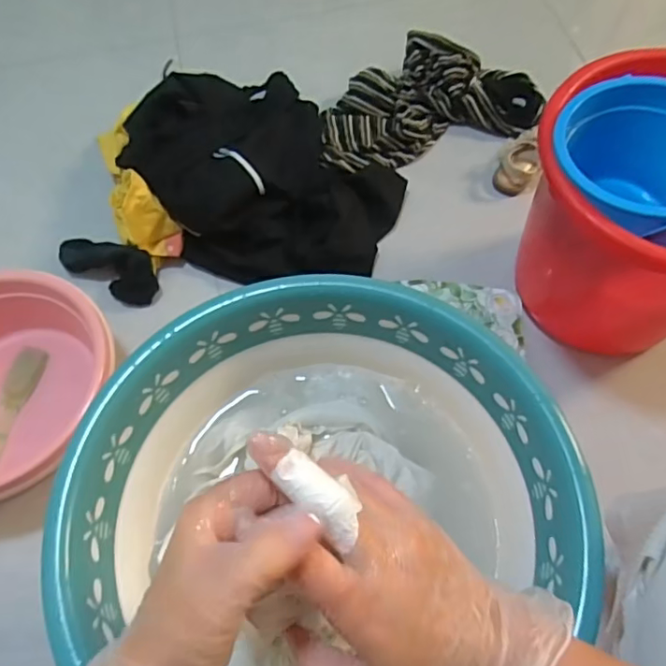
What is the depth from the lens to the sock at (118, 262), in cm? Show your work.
Edges: (63, 241), (156, 294)
Actual size across the line of sight: about 17.4 cm
Size in pixels = sqrt((156 - 63)^2 + (294 - 241)^2) = 107 px
Focal length: about 570 px
Distance from the camera = focal length * actual size / size in pixels = 570 * 17.4 / 107 = 92.7 cm
